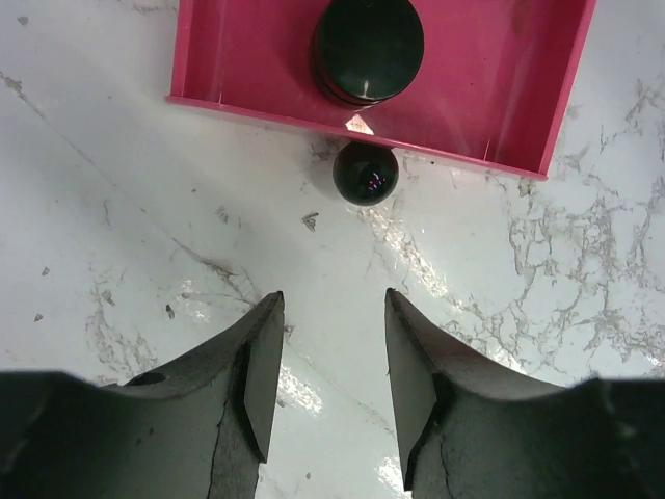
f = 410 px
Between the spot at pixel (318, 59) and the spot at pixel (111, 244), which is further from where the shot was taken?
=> spot at pixel (111, 244)
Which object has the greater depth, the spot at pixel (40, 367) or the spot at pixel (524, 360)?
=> spot at pixel (524, 360)
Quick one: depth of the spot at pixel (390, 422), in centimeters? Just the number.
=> 24.5
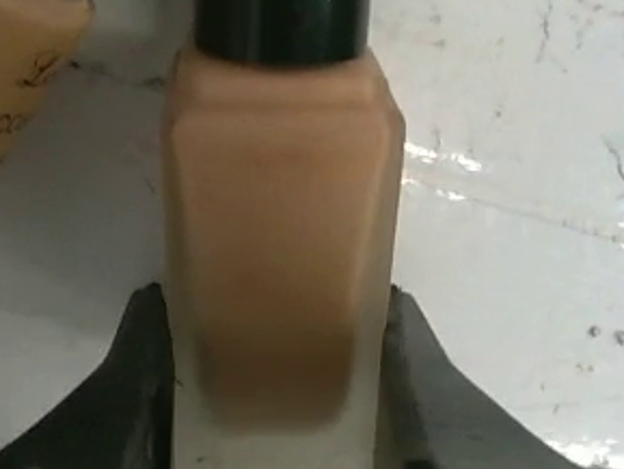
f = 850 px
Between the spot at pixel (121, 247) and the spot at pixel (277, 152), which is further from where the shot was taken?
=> spot at pixel (121, 247)
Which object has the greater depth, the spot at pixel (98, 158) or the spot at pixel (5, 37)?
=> spot at pixel (98, 158)
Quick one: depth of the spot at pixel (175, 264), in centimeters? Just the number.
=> 11.7
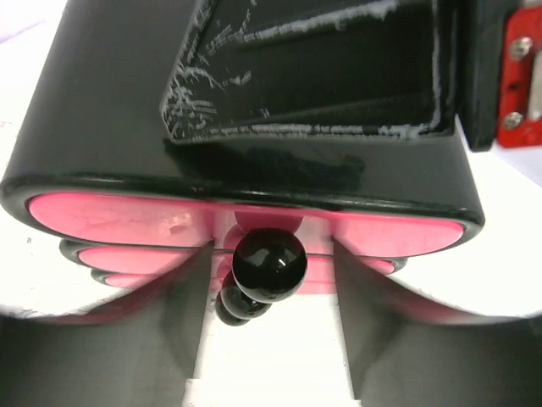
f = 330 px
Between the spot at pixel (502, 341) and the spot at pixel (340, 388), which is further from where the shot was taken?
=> spot at pixel (340, 388)
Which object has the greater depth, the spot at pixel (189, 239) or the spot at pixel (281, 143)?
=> spot at pixel (189, 239)
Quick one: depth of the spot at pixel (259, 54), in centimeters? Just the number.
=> 7.6
